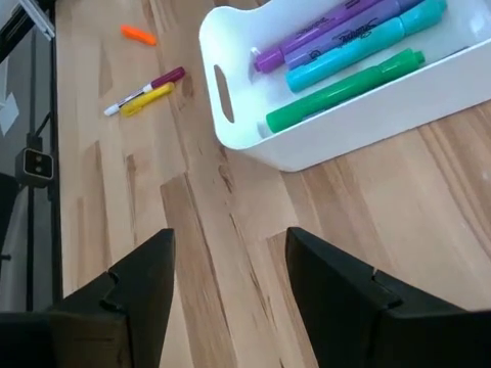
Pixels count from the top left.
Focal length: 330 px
With one ping from a sonar on the camera, would it pick up the echo off the purple marker at (306, 56) after the one off the orange marker at (131, 32)?
no
If this photo is mirrored horizontally, which side of the white cap at (113, 108) will the purple marker at (306, 56) be on, left or right?
left
If things can only be pushed rightward in the camera's view, which of the white cap at (113, 108) or the purple marker at (306, 56) should be pushed to widen the gap between them?
the purple marker
If the photo were mistakenly rotated 180 degrees and then flipped top-to-bottom, which side of centre would the orange marker at (131, 32) be on, left or right?
right
Flicking between left and right images of a stereo camera here, which would appear to jump more: the purple marker at (306, 56) or the white cap at (113, 108)?
the purple marker
